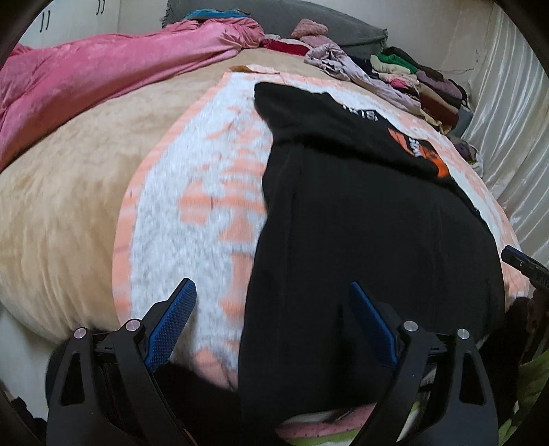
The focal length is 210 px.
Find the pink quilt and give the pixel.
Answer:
[85,79]

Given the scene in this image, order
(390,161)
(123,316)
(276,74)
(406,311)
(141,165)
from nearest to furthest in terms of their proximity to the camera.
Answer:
(123,316), (406,311), (141,165), (390,161), (276,74)

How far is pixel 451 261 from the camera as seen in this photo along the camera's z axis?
16.8cm

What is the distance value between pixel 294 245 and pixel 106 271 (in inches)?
5.23

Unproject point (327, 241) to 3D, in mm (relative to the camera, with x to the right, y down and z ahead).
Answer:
(37, 10, 143)

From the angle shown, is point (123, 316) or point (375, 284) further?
point (375, 284)

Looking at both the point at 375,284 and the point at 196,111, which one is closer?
the point at 375,284

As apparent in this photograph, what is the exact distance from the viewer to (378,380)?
9.9 cm

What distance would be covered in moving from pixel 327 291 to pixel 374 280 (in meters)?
0.041

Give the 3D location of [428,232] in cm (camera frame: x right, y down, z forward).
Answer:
(16.5, 0.6, 18.1)

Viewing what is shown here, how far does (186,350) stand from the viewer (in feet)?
0.337

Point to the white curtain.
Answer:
[507, 113]

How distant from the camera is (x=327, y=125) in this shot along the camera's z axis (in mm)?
235

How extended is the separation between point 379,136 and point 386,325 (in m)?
0.304

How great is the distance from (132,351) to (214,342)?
0.215 ft

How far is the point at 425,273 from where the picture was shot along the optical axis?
0.152 metres

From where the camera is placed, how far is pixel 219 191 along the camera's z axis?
0.158m

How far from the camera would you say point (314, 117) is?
0.809 ft

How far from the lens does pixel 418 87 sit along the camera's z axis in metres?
1.193
